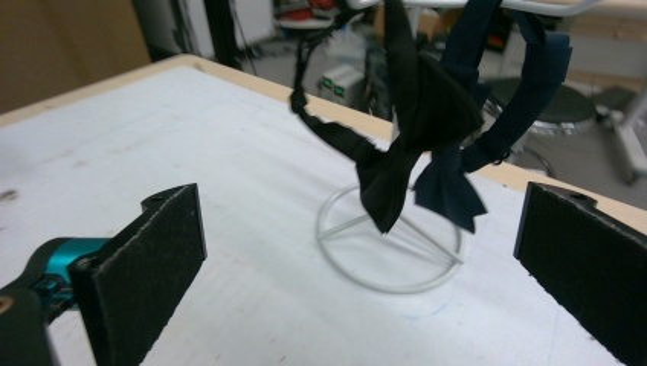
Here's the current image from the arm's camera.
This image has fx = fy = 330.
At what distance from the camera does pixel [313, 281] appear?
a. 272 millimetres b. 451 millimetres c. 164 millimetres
a. 272 millimetres
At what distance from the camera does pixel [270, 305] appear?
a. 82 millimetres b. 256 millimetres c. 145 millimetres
b. 256 millimetres
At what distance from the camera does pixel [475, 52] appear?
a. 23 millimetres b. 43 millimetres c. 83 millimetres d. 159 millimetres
d. 159 millimetres
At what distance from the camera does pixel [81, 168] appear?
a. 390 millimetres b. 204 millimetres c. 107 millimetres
a. 390 millimetres
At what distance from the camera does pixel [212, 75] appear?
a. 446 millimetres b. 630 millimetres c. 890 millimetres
b. 630 millimetres
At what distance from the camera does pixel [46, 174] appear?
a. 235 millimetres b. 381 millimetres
b. 381 millimetres
